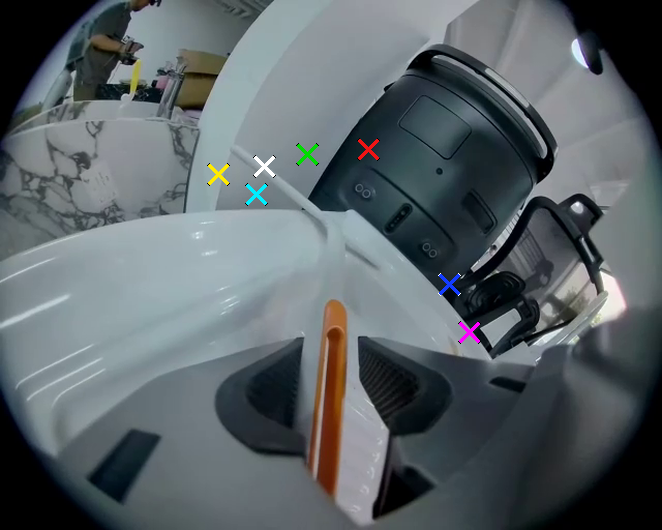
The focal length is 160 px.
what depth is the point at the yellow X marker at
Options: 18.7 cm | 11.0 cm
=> 18.7 cm
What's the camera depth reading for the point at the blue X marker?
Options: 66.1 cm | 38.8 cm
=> 38.8 cm
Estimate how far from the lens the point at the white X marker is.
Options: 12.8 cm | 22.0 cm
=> 22.0 cm
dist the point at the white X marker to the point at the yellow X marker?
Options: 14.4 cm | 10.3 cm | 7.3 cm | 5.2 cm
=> 7.3 cm
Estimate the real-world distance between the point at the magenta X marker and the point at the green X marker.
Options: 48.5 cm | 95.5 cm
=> 48.5 cm
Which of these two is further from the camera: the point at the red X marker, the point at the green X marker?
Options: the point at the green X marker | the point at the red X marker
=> the point at the red X marker
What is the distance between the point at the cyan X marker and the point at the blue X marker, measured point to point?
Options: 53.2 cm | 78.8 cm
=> 53.2 cm
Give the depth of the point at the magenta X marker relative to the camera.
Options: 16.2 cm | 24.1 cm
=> 24.1 cm
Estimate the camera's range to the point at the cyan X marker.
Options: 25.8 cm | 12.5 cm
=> 25.8 cm
